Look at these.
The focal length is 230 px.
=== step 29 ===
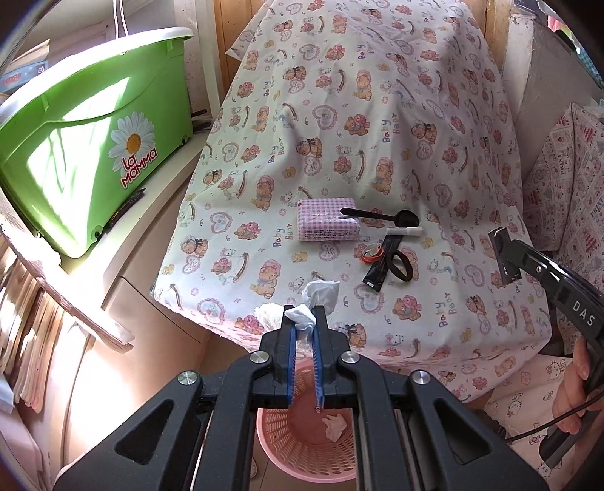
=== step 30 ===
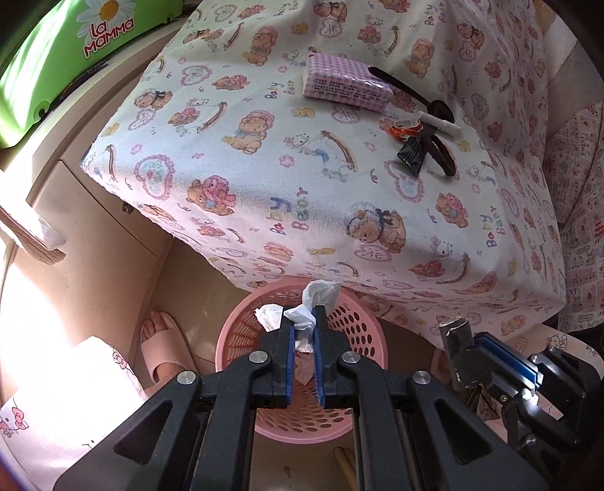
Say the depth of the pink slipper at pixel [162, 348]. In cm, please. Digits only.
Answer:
39
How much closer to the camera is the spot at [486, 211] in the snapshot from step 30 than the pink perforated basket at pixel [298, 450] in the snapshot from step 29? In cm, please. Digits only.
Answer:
22
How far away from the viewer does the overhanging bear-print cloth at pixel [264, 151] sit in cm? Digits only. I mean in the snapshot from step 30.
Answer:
13
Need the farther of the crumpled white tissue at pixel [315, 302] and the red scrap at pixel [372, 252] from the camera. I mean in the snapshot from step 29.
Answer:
red scrap
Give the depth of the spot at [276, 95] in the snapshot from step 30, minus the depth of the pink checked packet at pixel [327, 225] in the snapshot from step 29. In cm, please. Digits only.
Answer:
-10
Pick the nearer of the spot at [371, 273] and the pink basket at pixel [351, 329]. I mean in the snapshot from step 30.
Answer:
spot at [371, 273]
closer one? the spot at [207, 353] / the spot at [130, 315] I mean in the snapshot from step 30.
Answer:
spot at [130, 315]
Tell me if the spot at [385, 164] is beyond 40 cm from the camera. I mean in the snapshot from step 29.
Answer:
no
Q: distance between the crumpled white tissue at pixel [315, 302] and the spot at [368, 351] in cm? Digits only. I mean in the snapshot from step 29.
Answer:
13
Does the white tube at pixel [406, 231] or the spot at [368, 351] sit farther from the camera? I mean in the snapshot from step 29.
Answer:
white tube at pixel [406, 231]
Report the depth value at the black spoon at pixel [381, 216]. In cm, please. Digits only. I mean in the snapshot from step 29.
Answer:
27
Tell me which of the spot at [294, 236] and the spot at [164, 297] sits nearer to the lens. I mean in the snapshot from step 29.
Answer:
spot at [164, 297]
